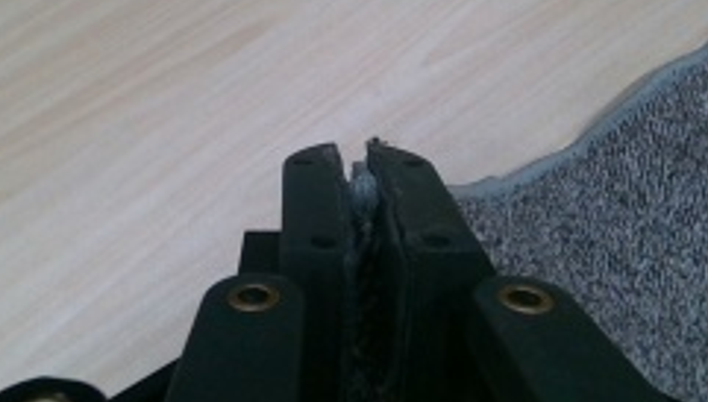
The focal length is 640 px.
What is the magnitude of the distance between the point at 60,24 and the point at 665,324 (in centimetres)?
25.7

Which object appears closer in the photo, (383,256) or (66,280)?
(383,256)

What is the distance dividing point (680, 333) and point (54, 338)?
0.666 ft

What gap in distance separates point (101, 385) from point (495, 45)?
0.19m

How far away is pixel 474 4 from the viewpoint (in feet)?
0.84

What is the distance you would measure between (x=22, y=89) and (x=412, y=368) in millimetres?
231

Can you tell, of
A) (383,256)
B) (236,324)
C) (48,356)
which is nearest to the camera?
(236,324)

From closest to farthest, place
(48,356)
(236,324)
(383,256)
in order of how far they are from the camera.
(236,324) < (383,256) < (48,356)

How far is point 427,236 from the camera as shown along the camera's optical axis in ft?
0.28

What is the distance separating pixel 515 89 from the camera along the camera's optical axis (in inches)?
9.50

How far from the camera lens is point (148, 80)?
25.0cm

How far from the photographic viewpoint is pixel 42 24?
263 millimetres

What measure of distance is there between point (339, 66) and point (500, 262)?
0.316 ft

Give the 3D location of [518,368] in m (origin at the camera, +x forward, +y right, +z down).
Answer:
(0.065, 0.016, 0.016)

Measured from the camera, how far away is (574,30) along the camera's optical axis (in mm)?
249

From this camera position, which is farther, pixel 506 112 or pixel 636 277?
pixel 506 112

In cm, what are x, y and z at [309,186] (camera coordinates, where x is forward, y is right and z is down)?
(10.2, -0.7, -0.2)

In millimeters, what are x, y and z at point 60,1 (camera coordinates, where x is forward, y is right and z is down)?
(267, -130, -88)

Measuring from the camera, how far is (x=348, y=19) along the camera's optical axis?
0.26 metres

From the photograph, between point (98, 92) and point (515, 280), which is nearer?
point (515, 280)

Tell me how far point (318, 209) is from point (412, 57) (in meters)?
0.17

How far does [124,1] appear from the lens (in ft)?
0.87

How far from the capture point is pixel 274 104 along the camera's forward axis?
0.24 m
